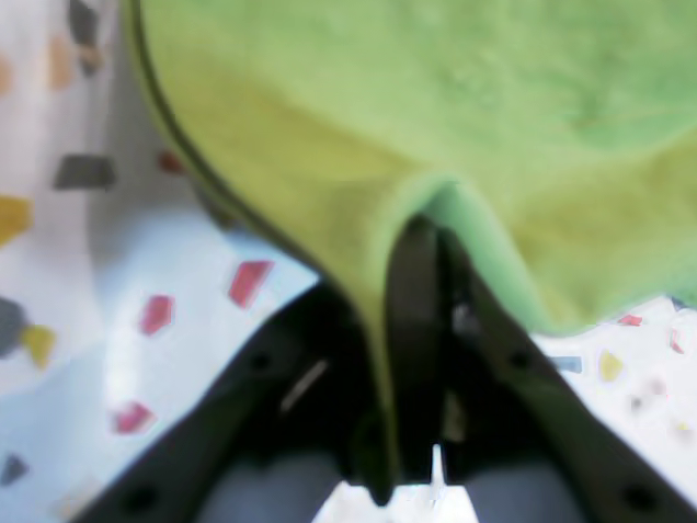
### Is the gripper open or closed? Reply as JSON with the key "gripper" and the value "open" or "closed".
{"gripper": "closed"}

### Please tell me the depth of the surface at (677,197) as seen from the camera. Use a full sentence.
The depth of the surface at (677,197) is 19.5 cm.

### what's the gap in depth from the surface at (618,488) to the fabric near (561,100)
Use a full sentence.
Measured from the camera, the fabric near (561,100) sits behind the surface at (618,488) by 12.3 cm.

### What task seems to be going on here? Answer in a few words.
Lifting or folding a green cloth

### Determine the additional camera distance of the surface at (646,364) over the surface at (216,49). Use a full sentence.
Subtracting the depth of the surface at (216,49) from that of the surface at (646,364) gives 6.9 cm.

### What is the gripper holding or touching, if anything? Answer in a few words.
A yellowish-green cloth

